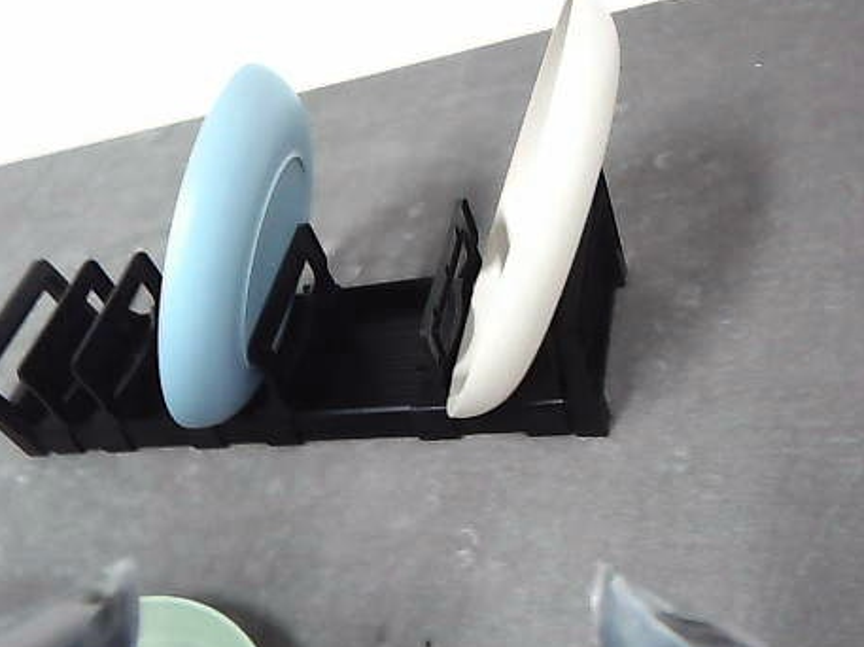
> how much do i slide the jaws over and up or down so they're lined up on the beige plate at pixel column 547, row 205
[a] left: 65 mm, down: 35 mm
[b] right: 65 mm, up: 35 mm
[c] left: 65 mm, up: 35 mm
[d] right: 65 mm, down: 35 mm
[b] right: 65 mm, up: 35 mm
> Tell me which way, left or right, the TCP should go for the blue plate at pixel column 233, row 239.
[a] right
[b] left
[b] left
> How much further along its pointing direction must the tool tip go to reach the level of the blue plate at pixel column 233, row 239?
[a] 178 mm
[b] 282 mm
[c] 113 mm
[b] 282 mm
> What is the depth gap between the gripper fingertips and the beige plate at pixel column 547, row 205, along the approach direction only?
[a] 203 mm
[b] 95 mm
[a] 203 mm
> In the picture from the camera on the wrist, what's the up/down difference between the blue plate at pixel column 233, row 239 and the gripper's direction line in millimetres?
Up: 11 mm
